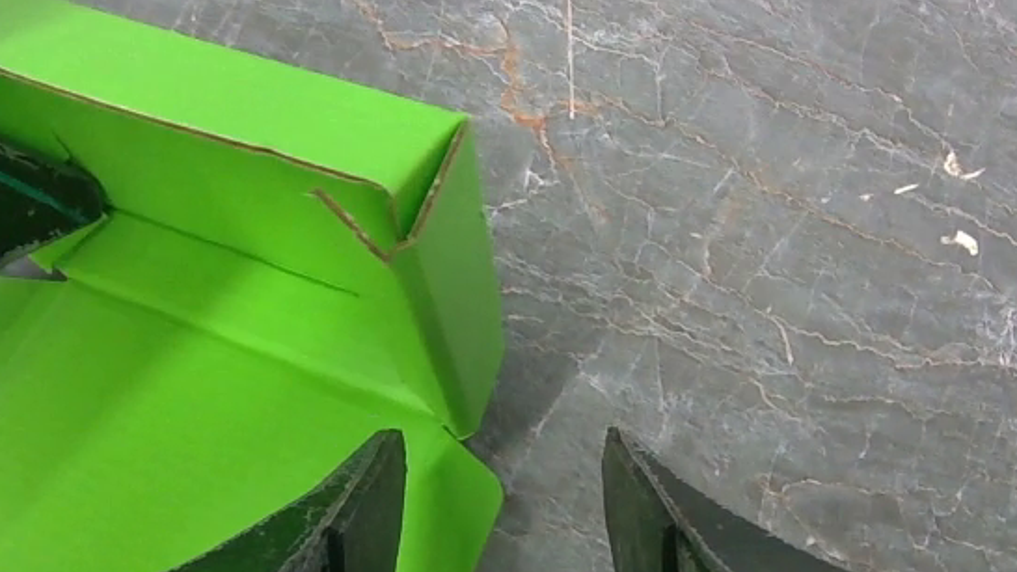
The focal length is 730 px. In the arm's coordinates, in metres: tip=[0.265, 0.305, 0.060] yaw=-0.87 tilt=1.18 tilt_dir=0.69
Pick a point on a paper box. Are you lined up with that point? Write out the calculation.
Paper box: at (282, 297)
Spot straight below the gripper: (498, 477)
Gap right in the image: about -0.057 m
Gap up in the image: about 0.048 m
Image right, in the arm's axes = (cos(yaw), sin(yaw)) = (cos(-0.87), sin(-0.87)) = (0.645, -0.764)
Image up, in the arm's axes = (-sin(yaw), cos(yaw)) = (0.764, 0.645)
Move = gap right * image right + gap up * image up = -0.057 * (0.645, -0.764) + 0.048 * (0.764, 0.645) = (0.000, 0.075) m
Goal = tip + move = (0.265, 0.305) + (0.000, 0.075) = (0.265, 0.380) m
Distance to move = sqrt(0.000^2 + 0.075^2) = 0.075 m
Lined up (within 0.02 m)? 0.075 >= 0.02, so no
